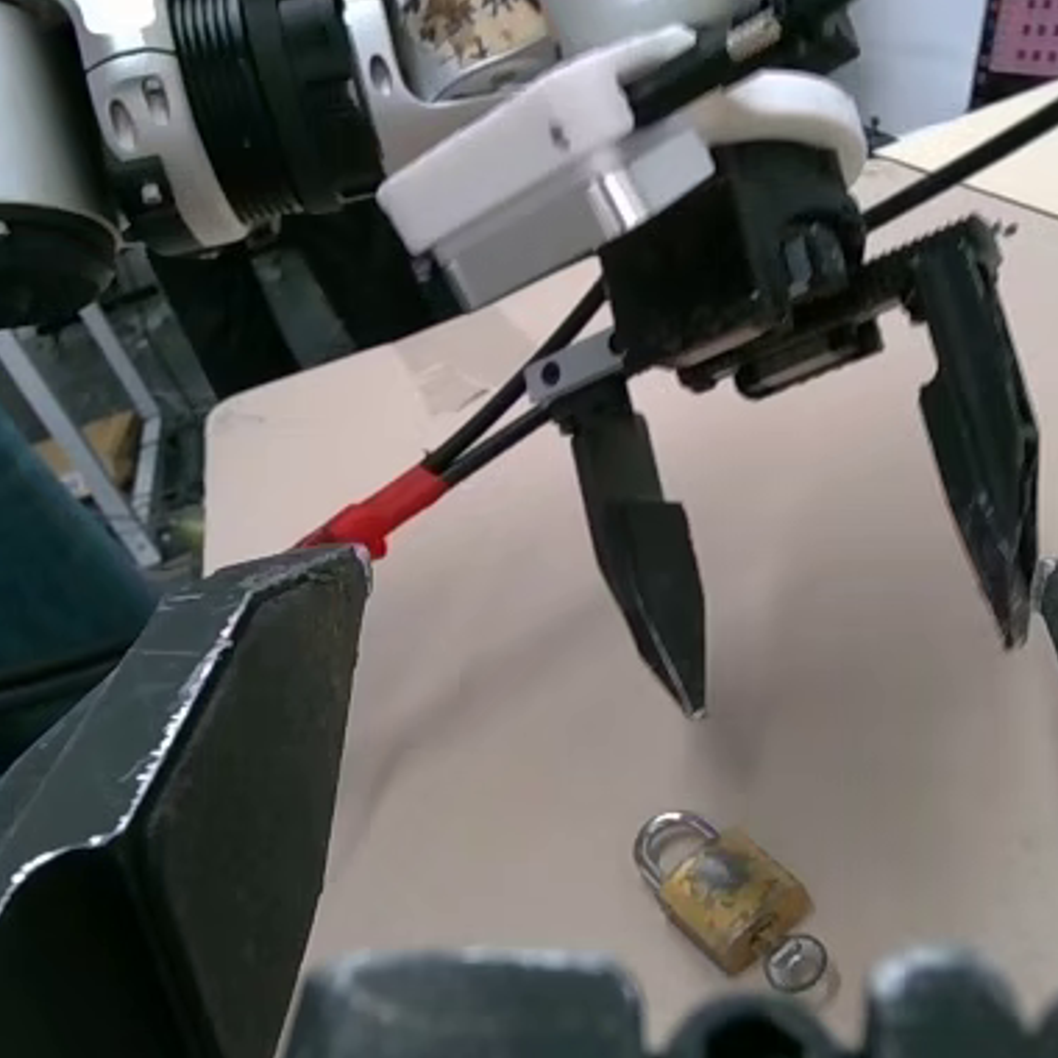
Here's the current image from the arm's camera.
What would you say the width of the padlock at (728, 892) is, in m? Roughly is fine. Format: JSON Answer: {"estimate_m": 0.02}
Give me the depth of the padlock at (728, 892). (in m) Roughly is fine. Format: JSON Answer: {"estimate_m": 0.22}
